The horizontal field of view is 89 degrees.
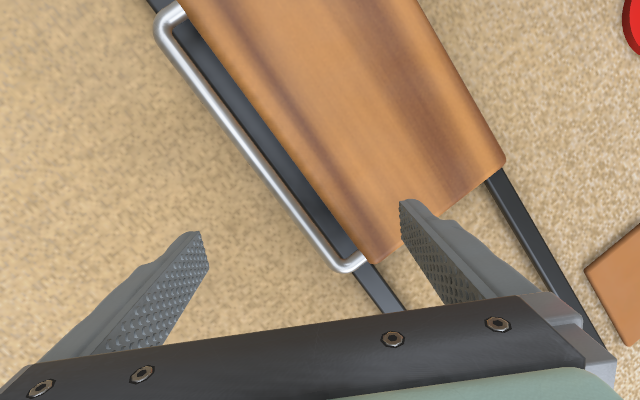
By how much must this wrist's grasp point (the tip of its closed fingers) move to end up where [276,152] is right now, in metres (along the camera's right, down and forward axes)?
(-0.020, -0.053, 0.046)

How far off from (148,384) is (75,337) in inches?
2.19

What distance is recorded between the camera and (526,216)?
0.272 meters

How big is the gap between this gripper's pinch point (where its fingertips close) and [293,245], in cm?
6.9

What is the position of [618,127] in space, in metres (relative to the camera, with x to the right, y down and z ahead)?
(0.262, -0.064, 0.288)

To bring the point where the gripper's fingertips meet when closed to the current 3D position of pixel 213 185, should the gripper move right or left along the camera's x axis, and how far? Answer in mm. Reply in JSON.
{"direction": "left", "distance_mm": 66}

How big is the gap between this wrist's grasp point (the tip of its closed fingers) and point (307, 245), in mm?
70

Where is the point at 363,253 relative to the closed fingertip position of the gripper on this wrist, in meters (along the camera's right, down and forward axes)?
(0.041, 0.018, 0.049)

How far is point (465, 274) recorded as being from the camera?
10.2cm

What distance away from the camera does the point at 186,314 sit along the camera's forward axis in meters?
0.244

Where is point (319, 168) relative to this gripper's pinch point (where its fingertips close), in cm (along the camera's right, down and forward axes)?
(1.0, -4.1, 3.2)

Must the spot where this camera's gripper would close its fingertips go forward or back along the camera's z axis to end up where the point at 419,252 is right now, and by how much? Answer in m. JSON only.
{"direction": "back", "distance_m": 0.035}

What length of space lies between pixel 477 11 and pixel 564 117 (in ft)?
0.382

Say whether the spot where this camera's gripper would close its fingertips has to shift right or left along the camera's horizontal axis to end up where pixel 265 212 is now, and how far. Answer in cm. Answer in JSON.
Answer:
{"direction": "left", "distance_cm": 3.0}

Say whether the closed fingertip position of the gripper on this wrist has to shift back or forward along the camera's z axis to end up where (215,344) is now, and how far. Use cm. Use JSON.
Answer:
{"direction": "back", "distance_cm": 11.3}

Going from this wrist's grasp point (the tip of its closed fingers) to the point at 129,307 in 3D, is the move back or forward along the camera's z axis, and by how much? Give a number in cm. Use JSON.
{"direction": "back", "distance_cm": 7.1}

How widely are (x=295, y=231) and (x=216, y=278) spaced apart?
0.223ft

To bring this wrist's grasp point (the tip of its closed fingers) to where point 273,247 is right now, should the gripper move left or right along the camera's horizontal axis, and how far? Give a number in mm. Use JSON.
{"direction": "left", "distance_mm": 25}

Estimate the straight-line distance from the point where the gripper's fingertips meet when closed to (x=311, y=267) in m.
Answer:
0.079

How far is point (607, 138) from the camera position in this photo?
287 mm
